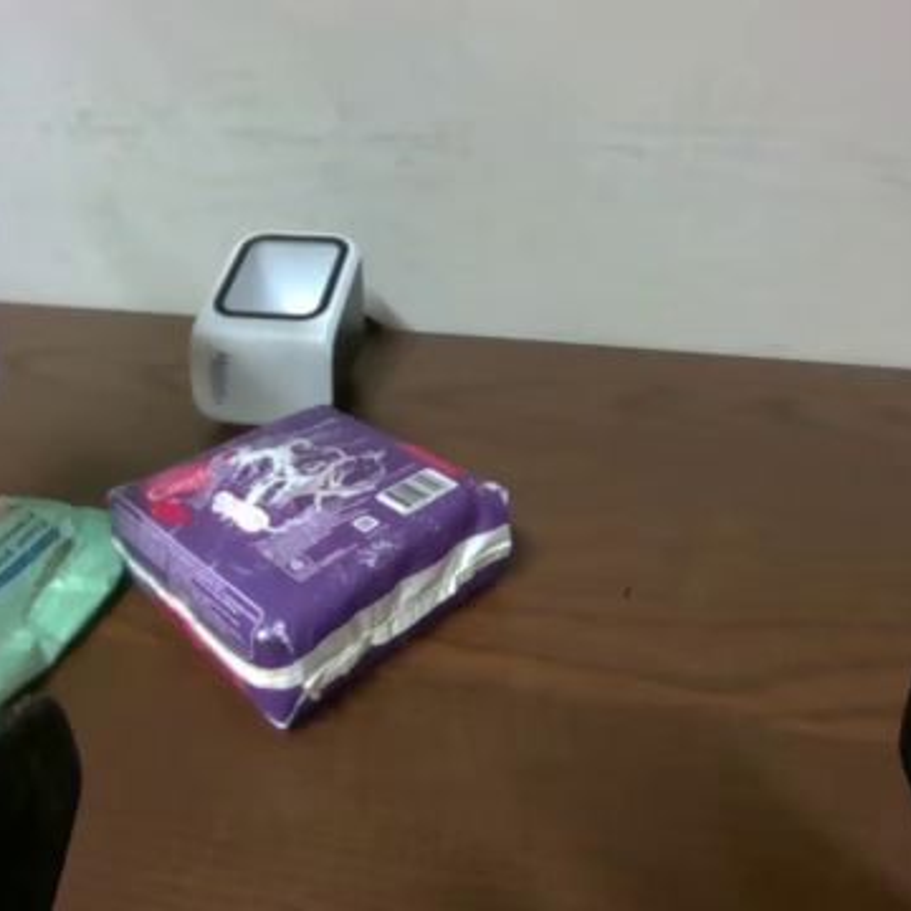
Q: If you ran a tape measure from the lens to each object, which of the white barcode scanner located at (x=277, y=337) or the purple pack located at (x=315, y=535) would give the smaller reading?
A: the purple pack
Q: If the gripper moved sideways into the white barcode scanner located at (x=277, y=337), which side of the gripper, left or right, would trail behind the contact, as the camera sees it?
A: right
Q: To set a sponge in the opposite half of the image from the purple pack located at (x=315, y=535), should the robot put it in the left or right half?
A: right
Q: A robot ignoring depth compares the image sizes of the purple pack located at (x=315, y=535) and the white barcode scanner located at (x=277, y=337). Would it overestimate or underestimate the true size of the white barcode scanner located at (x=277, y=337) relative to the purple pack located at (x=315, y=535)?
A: underestimate
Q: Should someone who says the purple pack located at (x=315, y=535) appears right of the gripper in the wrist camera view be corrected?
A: yes
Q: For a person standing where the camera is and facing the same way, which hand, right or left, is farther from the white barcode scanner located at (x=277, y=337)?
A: right
